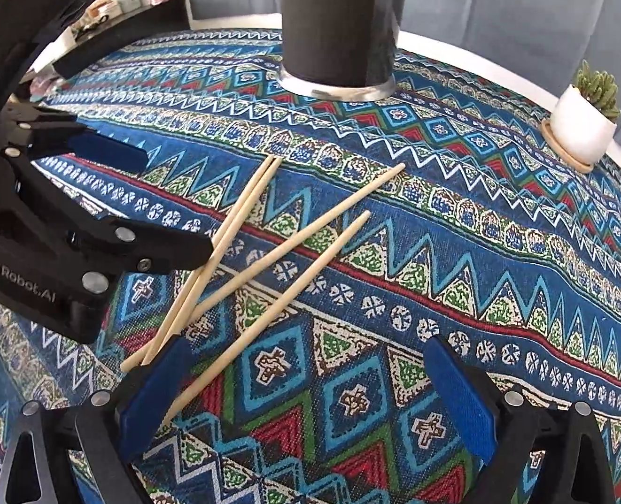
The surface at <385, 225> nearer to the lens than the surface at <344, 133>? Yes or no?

yes

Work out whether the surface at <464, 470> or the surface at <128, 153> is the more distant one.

the surface at <128, 153>

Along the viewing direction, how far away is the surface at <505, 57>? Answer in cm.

about 30.6 cm

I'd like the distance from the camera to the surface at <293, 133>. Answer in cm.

about 18.5 cm

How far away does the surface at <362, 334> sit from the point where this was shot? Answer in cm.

about 11.9 cm

